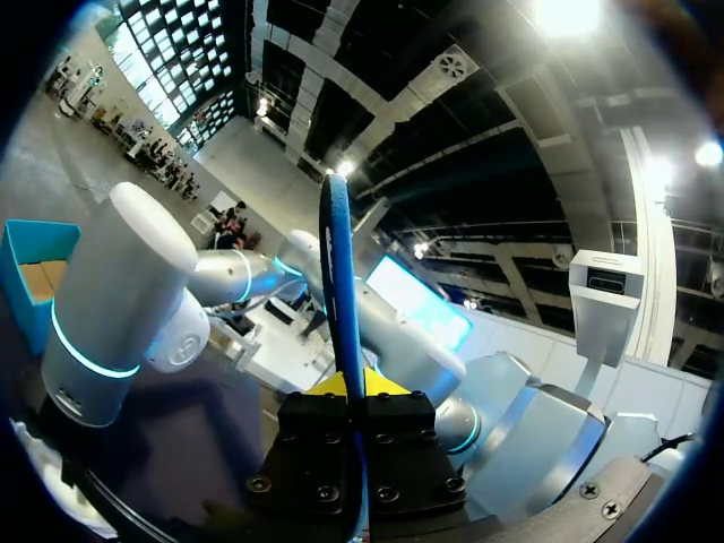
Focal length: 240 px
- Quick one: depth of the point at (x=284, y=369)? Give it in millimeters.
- 2789 millimeters
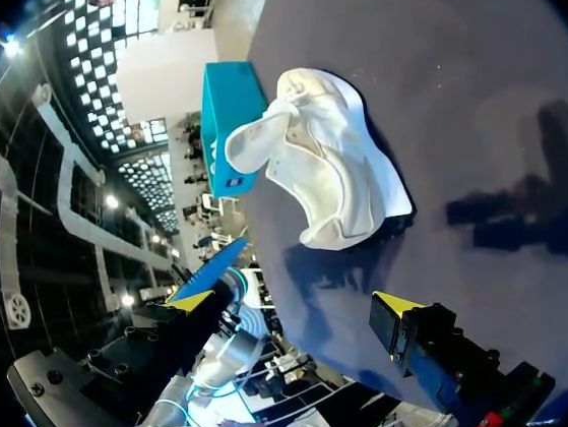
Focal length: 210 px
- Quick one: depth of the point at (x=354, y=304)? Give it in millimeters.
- 347 millimeters
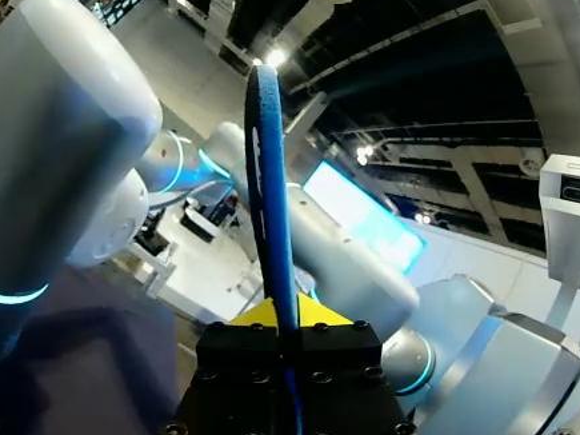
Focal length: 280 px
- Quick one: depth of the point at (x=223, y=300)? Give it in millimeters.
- 3124 millimeters
